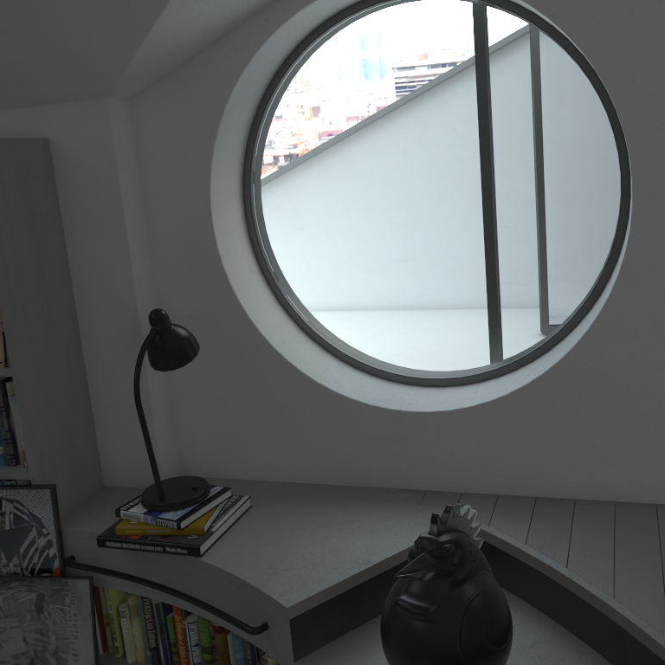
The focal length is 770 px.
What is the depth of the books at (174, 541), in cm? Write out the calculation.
Endpoints: (96, 541), (250, 507)
True size ≈ 54.6 cm
Apparent size = √((250 - 96)² + (541 - 507)²) = 158 px
Distance = focal length · true size / apparent size = 770 · 54.6 / 158 = 266.1 cm
